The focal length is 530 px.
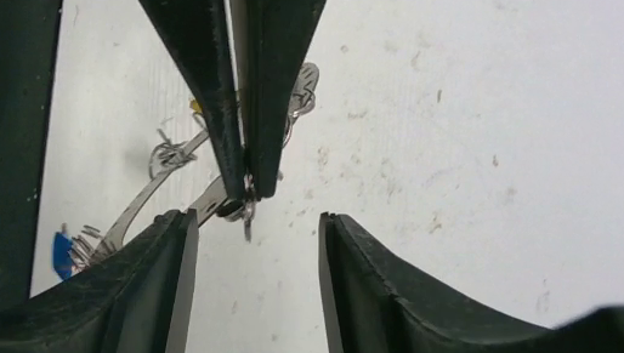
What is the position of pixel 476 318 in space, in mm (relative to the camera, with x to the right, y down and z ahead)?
(22, 19, 75)

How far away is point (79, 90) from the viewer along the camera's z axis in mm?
382

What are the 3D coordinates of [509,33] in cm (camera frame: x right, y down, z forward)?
(20.3, -14.9, 55.6)

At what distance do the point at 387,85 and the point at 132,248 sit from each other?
0.415m

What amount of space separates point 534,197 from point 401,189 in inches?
6.47

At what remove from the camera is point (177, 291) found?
0.428 feet

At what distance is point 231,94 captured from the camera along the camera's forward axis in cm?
12.3

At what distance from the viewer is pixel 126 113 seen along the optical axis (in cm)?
39.6

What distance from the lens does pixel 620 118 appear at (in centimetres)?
62.6

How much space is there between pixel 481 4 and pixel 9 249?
484 mm

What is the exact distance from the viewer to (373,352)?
0.090m

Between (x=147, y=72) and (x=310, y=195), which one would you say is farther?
(x=310, y=195)

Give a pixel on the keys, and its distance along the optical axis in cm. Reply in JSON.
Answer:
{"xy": [169, 154], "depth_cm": 40.5}

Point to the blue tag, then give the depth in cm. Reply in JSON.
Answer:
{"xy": [57, 256], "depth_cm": 37.5}

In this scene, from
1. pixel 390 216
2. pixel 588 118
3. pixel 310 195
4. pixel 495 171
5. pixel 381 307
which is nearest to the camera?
pixel 381 307

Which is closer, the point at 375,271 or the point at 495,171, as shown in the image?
the point at 375,271

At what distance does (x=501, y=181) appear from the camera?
552 mm

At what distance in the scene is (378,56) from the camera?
0.491 metres

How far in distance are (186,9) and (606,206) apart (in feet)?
2.053
